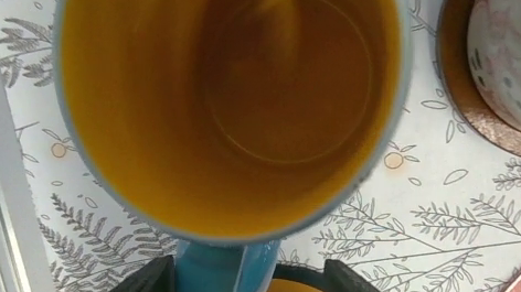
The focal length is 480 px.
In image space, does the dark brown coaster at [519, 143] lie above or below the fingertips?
above

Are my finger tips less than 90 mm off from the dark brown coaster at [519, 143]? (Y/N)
N

